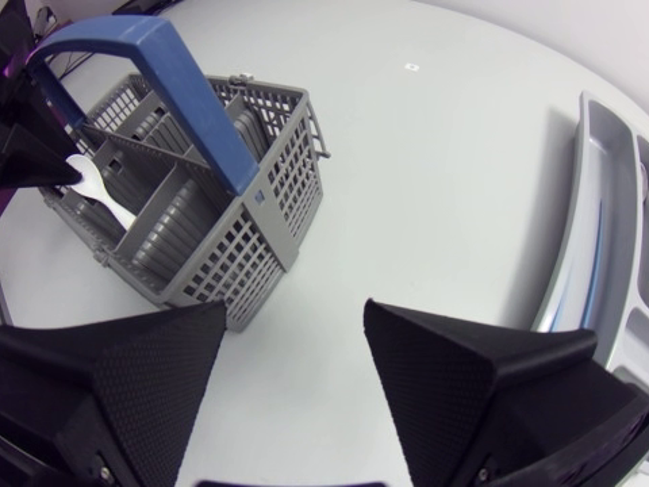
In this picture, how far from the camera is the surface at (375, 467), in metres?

Approximately 0.179 metres.

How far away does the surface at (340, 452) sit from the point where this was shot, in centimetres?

Approximately 18.7 centimetres.

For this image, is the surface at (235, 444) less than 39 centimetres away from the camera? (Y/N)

Y.

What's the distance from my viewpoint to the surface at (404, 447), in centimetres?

Approximately 8.0 centimetres.

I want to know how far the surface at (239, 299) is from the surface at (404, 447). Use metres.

Approximately 0.146 metres.

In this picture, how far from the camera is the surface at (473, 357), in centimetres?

Approximately 5.3 centimetres.

